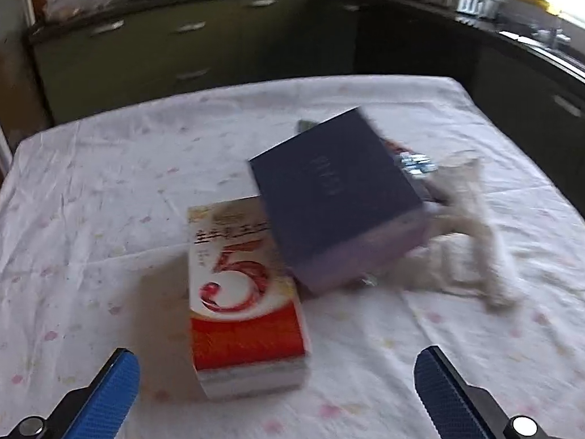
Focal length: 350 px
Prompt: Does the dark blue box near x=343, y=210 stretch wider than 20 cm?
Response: no

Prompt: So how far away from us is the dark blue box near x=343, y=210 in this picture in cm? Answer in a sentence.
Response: From the lens, the dark blue box near x=343, y=210 is about 16.8 cm away.

